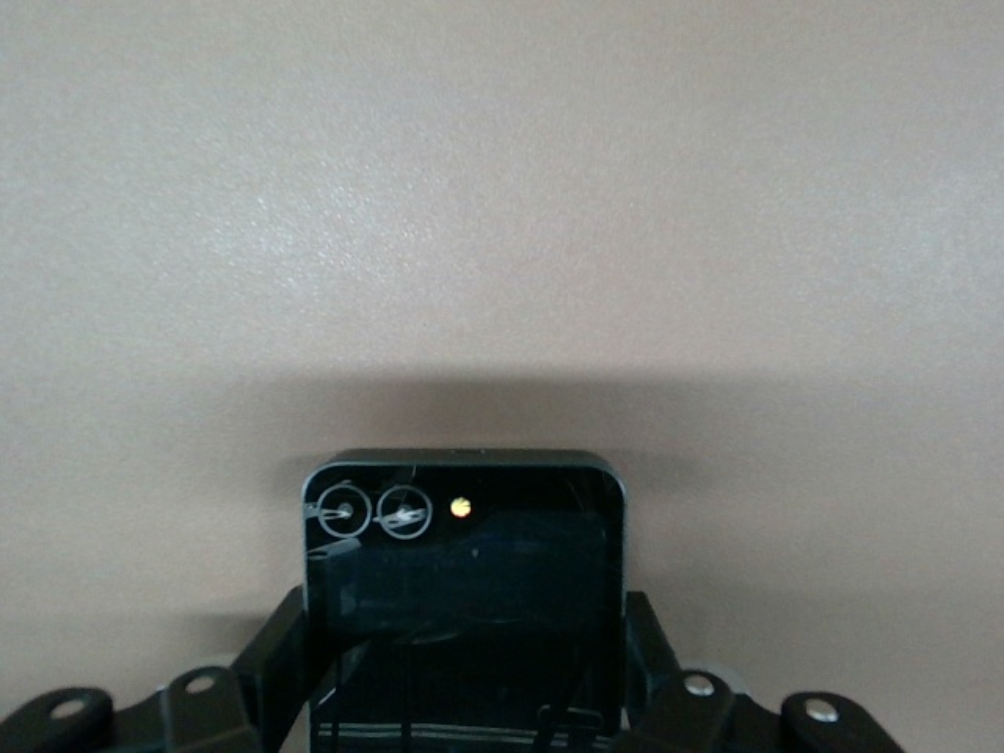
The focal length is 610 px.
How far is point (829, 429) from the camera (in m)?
0.158
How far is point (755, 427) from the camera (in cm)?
15.6
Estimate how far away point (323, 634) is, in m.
0.133
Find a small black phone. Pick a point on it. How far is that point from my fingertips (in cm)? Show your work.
Where the fingertips would meet: pixel (468, 613), depth ≈ 16.4 cm
Small black phone: pixel (465, 589), depth ≈ 13.3 cm
Ahead = object depth - fingertip depth = 13.3 - 16.4 = -3.1 cm
Right of the fingertips ≈ 0.1 cm
Down from the fingertips ≈ -1.7 cm
Total distance = sqrt(ahead^2 + right^2 + down^2) = sqrt((-3.1)^2 + 0.1^2 + (-1.7)^2) = 3.5 cm
